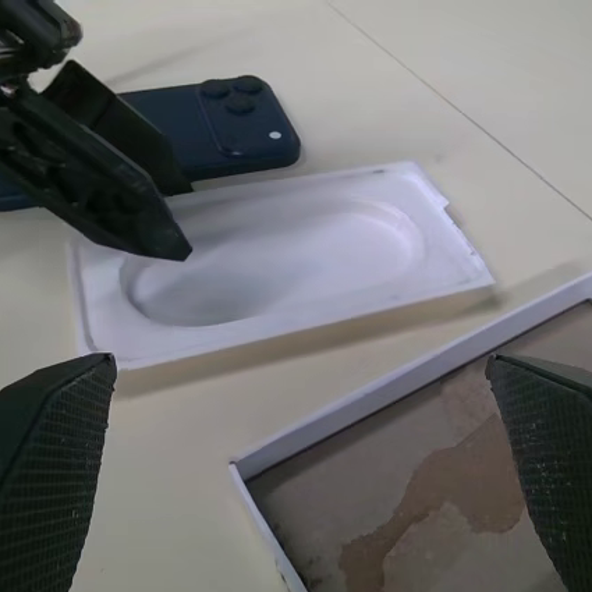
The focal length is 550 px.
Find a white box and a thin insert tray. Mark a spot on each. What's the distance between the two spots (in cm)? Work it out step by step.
White box: at (471, 517), depth ≈ 18.0 cm
Thin insert tray: at (276, 259), depth ≈ 25.2 cm
Gap in the image plane ≈ 11.3 cm
Depth gap = 25.2 − 18.0 = 7.2 cm
Total distance = √(gap in the image plane² + depth gap²) = √(11.3² + 7.2²) = 13.4 cm
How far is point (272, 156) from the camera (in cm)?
28.0
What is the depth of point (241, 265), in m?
0.249
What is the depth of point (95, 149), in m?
0.168
